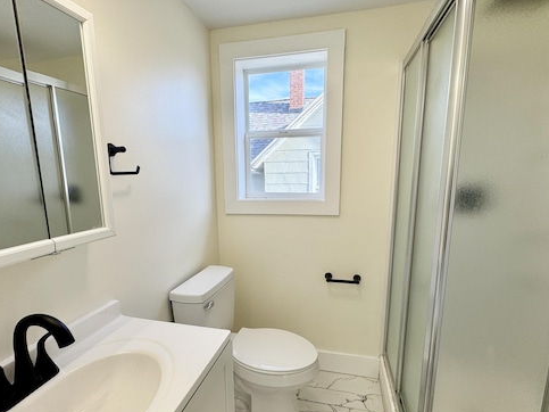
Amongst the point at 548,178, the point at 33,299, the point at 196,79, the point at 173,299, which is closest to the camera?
the point at 33,299

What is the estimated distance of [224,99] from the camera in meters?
1.93

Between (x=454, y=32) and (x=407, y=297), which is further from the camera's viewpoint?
(x=407, y=297)

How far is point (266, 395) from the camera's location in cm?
143

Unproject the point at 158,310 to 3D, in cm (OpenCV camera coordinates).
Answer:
(-56, 51, 134)

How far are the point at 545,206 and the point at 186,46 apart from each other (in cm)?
176

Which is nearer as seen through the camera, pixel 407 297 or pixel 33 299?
pixel 33 299

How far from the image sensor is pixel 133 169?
4.00 ft

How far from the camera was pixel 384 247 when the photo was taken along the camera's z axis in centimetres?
183

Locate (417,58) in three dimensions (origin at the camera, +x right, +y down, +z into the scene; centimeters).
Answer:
(68, -70, 146)

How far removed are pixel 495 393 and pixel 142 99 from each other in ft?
6.08

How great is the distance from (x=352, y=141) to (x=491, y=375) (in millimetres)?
1312

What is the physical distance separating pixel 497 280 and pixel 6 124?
62.7 inches

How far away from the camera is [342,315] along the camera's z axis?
194 centimetres

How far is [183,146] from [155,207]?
0.41 m

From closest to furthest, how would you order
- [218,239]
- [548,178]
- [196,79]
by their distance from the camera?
[548,178] < [196,79] < [218,239]

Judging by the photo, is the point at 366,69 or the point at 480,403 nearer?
the point at 480,403

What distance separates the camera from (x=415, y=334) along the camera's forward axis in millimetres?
1324

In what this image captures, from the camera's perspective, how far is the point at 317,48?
1.78 m

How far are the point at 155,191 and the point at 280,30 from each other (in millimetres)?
1249

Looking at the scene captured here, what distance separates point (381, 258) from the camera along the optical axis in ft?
6.02

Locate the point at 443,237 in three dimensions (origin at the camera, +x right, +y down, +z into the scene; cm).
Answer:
(59, 12, 103)

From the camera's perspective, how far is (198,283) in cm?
152
